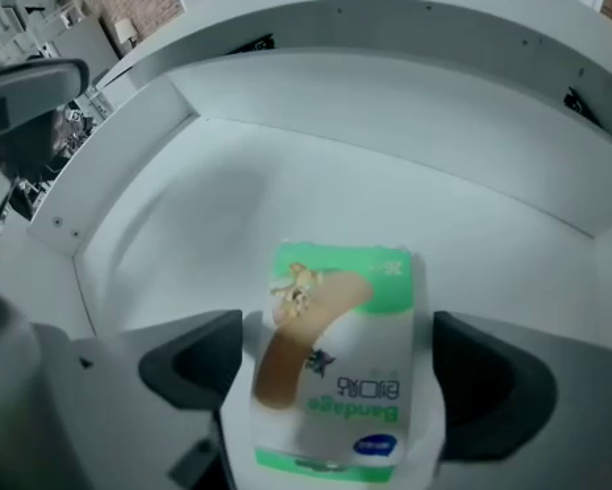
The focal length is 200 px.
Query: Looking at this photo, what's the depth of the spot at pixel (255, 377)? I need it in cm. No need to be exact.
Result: 10
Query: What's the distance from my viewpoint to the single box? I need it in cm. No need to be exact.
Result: 9
